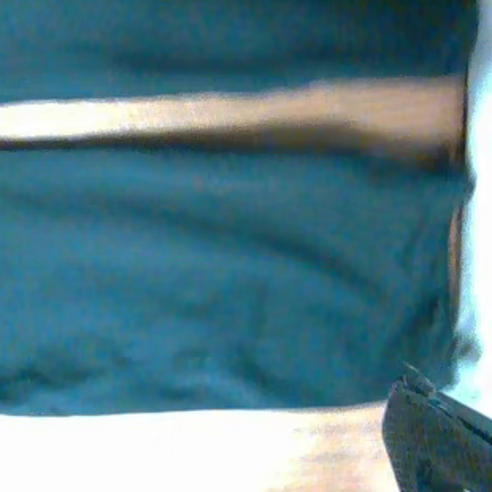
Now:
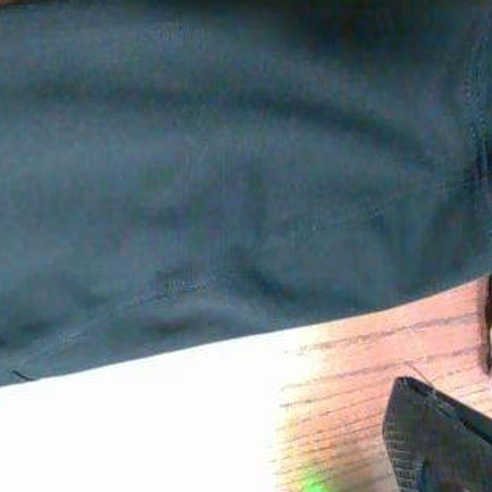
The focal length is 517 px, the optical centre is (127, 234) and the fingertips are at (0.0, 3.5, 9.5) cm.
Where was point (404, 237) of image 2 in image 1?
[363, 355]
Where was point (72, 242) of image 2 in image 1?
[119, 315]
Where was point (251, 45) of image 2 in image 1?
[273, 204]
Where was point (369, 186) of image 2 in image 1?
[342, 314]
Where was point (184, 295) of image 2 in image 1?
[195, 371]
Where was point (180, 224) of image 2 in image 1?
[201, 317]
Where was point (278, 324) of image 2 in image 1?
[263, 404]
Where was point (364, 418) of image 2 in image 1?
out of view
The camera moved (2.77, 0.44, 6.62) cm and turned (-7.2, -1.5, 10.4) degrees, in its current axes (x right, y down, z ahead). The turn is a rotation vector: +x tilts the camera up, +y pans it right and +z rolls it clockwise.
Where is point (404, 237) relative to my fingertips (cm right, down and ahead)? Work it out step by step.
Same point in image 1: (363, 355)
Lens distortion: small, but the point shifts too little to triangulate reliably
Depth by eye ≈ 18.6 cm
Right of the camera = (x − centre x) × depth ÷ focal length = (404 − 127) × 18.6 ÷ 517 = 10.0 cm
Down from the camera = (y − centre y) × depth ÷ focal length = (237 − 234) × 18.6 ÷ 517 = 0.1 cm
Offset = (right, down, depth) − fingertips = (10.0, 0.1, 18.6) − (0.0, 3.5, 9.5) = (10.0, -3.4, 9.1) cm
Between the fingers? no
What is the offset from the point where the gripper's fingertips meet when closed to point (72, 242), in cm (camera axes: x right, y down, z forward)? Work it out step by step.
Same point in image 1: (119, 315)
Lens distortion: small
Without the rotation = (119, 315) rotated by (7.2, 1.5, -10.4) degrees = (141, 249)
Disparity in x = 141 − 72 = 69 px
Pixels from centre = 141 − 127 = 14 px
Depth = (focal length × move right − pixels from centre × move ahead) ÷ disparity = (517 × 2.77 − 14 × 6.62) ÷ 69 = (1432.09 − 92.68) ÷ 69 = 1339.41 ÷ 69 = 19.4 cm
Right of the camera = (x − centre x) × depth ÷ focal length = (72 − 127) × 19.4 ÷ 517 = -2.1 cm
Down from the camera = (y − centre y) × depth ÷ focal length = (242 − 234) × 19.4 ÷ 517 = 0.3 cm
Offset = (right, down, depth) − fingertips = (-2.1, 0.3, 19.4) − (0.0, 3.5, 9.5) = (-2.1, -3.2, 9.9) cm
Between the fingers? no
